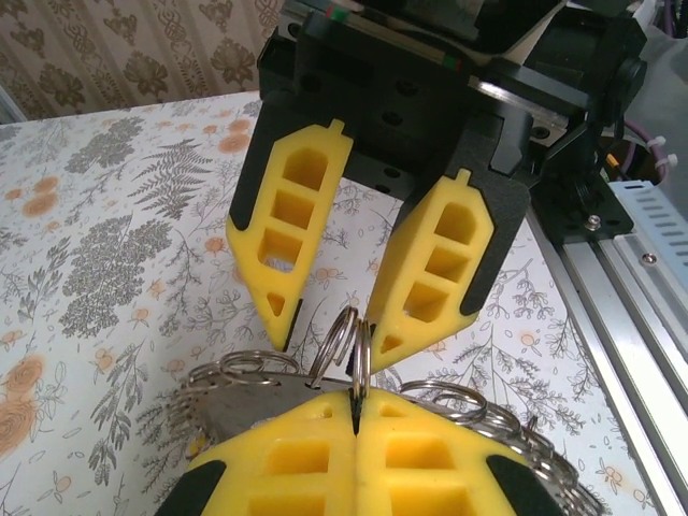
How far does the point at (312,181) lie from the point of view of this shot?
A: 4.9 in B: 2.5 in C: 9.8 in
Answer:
A: 4.9 in
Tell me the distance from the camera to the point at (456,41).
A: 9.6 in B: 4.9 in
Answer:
B: 4.9 in
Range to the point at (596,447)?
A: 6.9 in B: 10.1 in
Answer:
B: 10.1 in
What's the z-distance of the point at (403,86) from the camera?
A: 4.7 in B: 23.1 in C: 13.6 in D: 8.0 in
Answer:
A: 4.7 in
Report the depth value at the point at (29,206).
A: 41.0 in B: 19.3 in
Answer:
B: 19.3 in
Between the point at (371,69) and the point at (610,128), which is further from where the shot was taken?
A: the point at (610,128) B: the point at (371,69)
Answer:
A: the point at (610,128)
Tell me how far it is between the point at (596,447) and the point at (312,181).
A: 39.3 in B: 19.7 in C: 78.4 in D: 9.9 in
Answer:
D: 9.9 in
